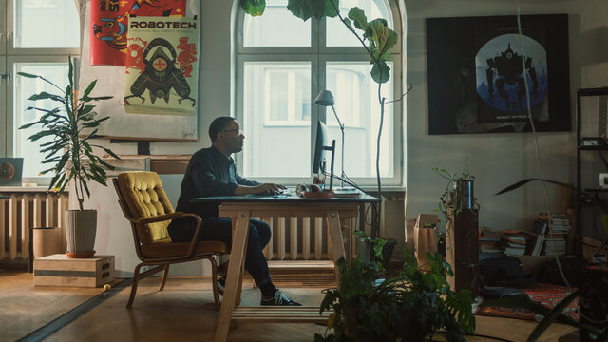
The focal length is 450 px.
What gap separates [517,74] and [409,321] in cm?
324

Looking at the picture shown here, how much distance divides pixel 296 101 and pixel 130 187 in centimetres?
204

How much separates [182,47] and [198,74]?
27 cm

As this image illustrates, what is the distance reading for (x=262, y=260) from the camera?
261 cm

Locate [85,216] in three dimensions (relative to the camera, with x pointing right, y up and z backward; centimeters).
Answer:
(-171, -35, -350)

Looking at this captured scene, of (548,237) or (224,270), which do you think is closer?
(224,270)

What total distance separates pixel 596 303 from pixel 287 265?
89.4 inches

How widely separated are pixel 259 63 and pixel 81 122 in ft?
5.67

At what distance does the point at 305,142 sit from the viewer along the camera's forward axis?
4.40m

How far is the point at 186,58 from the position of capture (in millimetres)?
4094

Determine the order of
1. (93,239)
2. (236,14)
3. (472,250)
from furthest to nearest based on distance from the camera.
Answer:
(236,14) > (93,239) > (472,250)

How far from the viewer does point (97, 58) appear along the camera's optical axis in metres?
4.07

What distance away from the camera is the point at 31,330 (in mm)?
2438

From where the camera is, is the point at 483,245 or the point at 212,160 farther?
the point at 483,245

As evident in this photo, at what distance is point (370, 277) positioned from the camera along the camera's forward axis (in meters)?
1.67

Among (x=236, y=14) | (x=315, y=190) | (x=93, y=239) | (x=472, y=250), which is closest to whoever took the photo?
(x=315, y=190)

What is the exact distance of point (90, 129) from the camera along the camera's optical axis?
404 cm

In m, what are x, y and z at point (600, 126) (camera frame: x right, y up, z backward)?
(2.60, 0.39, -3.92)

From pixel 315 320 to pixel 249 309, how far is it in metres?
0.34

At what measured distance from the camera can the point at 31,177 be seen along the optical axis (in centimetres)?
441

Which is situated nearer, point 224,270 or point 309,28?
point 224,270

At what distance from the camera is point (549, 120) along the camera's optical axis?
403 centimetres

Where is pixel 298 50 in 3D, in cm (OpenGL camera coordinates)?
(-5, 116, -434)
